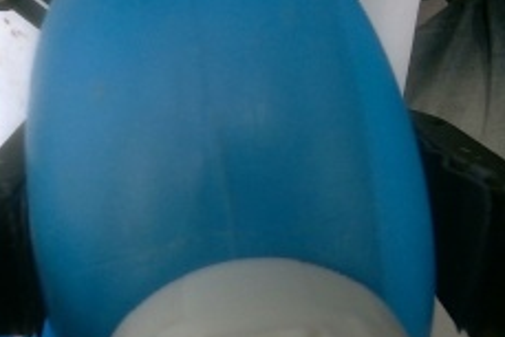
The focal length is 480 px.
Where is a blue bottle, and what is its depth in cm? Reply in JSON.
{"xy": [228, 137], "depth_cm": 6.2}
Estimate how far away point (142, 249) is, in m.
0.060
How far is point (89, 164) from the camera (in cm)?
6.4
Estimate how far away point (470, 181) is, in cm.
7.5
